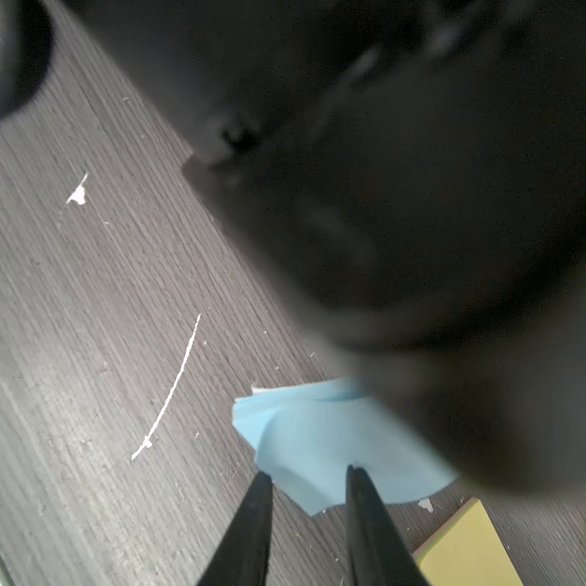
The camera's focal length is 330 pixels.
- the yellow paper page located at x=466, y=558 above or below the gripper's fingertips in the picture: below
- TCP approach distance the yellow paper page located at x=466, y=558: 5.0 cm
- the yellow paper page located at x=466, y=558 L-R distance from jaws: 9.0 cm right
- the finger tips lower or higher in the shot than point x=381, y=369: lower
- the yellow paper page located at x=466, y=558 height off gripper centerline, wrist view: 13.4 cm down
